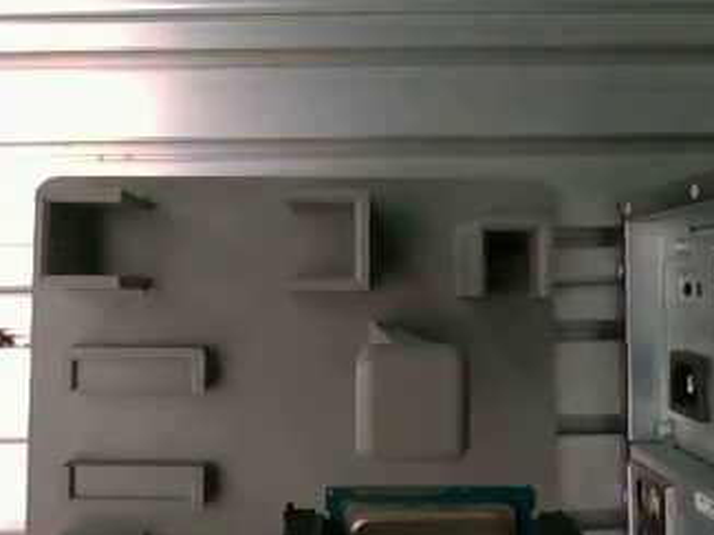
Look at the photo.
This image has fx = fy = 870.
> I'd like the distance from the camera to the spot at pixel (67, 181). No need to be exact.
34 centimeters
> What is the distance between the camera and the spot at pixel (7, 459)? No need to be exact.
37 centimeters
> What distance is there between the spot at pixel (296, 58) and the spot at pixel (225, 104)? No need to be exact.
4 centimeters
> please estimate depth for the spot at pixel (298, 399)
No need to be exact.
37 centimeters
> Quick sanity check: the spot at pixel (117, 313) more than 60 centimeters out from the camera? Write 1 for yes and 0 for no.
0
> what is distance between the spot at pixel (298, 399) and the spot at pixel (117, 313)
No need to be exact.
8 centimeters
